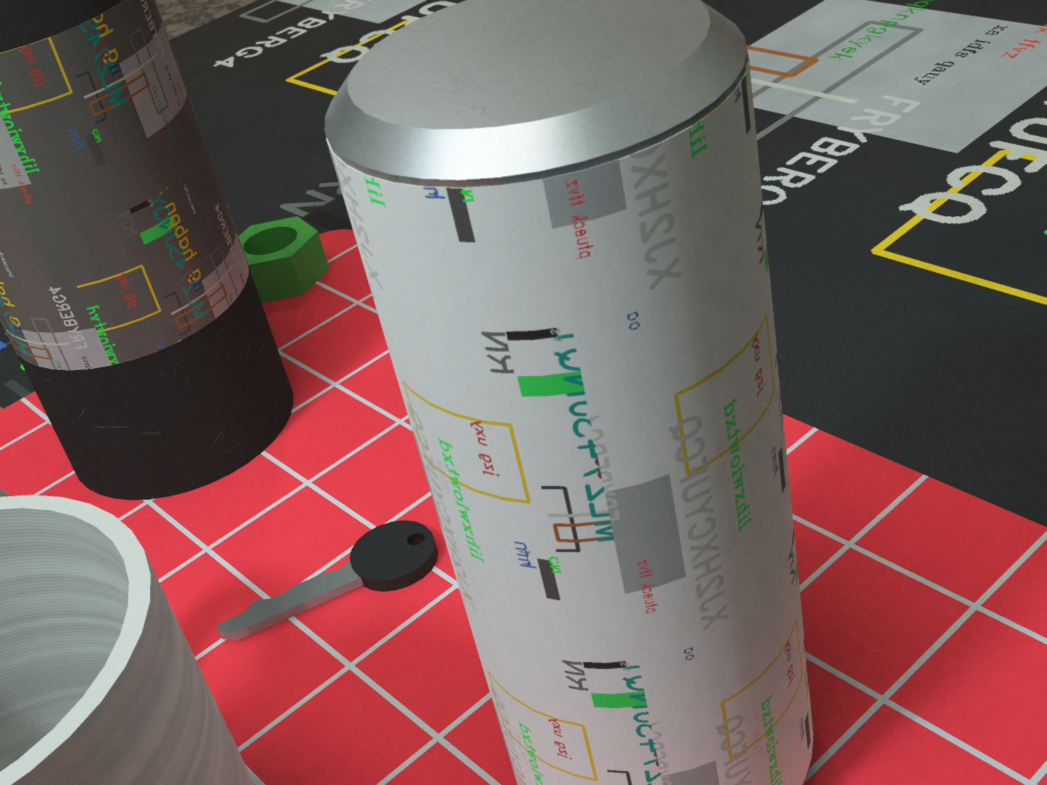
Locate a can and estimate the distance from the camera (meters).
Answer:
(591, 375), 0.161 meters

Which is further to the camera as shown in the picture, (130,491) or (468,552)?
(130,491)

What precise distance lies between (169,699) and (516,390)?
64 millimetres

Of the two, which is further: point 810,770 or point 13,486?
point 13,486

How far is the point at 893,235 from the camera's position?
1.214 ft

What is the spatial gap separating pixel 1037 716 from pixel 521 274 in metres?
0.138

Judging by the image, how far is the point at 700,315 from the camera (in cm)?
16.2

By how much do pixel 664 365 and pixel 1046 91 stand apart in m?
0.312

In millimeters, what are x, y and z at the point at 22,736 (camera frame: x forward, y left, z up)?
(228, 85, -58)

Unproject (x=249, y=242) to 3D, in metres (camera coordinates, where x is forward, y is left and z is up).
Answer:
(0.411, 0.084, 0.046)

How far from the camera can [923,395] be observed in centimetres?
31.1

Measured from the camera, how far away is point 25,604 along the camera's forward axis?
214 mm

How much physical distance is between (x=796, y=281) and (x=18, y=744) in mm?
225

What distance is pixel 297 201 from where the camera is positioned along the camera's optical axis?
459mm

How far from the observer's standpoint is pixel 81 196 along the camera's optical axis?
28.7 cm

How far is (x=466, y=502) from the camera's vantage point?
0.597 feet

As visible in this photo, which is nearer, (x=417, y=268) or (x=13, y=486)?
(x=417, y=268)

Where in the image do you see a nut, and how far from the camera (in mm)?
(283, 257), 395 mm

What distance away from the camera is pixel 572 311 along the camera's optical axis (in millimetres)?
155
